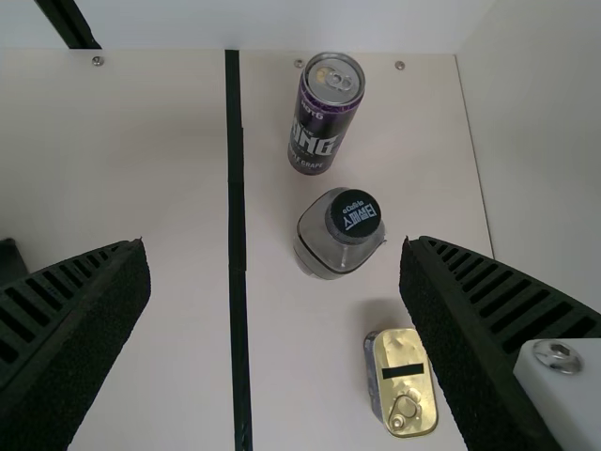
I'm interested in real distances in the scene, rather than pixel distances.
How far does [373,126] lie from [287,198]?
0.151 meters

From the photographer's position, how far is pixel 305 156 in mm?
405

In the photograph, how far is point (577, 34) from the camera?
331 mm

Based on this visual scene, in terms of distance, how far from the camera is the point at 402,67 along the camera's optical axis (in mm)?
508

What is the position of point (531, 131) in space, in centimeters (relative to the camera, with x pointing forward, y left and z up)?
(38.9, -24.6, 10.0)

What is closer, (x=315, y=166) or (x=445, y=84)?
(x=315, y=166)

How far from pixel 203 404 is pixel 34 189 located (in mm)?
305

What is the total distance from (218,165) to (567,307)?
0.409 metres

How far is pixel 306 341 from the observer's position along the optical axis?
0.404 meters

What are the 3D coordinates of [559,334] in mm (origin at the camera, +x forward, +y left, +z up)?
(70, -49, -21)

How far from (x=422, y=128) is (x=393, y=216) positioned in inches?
5.19

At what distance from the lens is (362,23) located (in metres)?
0.458

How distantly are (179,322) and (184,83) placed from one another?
29.5cm

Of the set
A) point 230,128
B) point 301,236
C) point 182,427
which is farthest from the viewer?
point 230,128

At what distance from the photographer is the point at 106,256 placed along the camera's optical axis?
0.094m

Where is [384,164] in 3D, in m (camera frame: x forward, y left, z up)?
(0.468, -0.106, 0.076)

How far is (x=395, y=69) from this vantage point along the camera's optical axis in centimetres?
50.7

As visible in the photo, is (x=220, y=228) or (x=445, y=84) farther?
(x=445, y=84)

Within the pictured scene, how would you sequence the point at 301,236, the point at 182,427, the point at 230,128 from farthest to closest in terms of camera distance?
the point at 230,128
the point at 182,427
the point at 301,236

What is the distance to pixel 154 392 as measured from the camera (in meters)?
0.375

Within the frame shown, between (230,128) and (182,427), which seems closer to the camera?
(182,427)

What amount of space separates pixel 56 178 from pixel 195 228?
0.560 ft

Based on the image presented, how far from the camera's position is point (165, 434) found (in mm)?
366
